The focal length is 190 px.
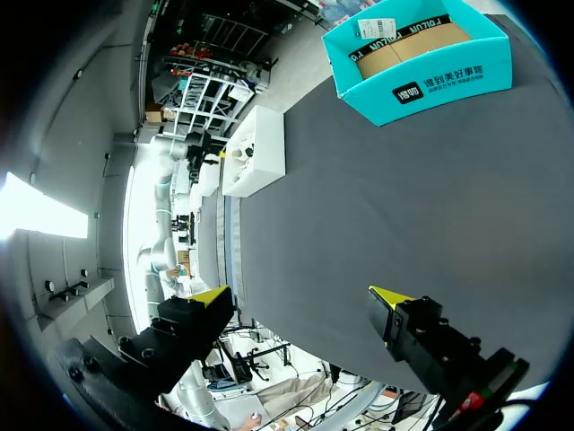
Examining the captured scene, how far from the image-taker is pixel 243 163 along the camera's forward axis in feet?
3.213

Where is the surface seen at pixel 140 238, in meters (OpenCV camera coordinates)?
(-3.860, 0.417, 3.308)

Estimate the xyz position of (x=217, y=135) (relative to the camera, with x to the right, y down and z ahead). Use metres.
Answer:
(-2.263, -2.340, 4.399)

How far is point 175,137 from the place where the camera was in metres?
3.850

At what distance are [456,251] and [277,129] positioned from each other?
0.733m

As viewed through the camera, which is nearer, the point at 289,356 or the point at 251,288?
the point at 251,288

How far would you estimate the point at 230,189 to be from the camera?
0.831m

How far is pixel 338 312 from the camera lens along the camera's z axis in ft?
1.592

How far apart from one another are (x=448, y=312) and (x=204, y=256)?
221.1 centimetres

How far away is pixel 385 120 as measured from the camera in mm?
373

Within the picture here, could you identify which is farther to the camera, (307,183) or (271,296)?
(271,296)

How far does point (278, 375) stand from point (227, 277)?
6.726ft

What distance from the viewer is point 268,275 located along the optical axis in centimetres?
79.2

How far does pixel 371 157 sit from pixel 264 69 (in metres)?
3.620

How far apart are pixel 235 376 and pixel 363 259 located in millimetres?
1985

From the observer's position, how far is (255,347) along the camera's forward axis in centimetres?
263.1

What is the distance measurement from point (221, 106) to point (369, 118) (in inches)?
183.53

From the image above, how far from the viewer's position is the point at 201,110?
3.309 m

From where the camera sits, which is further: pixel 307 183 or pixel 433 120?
pixel 307 183

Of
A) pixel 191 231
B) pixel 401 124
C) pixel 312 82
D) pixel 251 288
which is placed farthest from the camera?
pixel 191 231

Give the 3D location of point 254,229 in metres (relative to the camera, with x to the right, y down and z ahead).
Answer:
(-0.227, 0.041, 0.907)

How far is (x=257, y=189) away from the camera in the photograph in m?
0.875

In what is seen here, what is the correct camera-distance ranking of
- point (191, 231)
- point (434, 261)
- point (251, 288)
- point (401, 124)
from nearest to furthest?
point (434, 261) < point (401, 124) < point (251, 288) < point (191, 231)
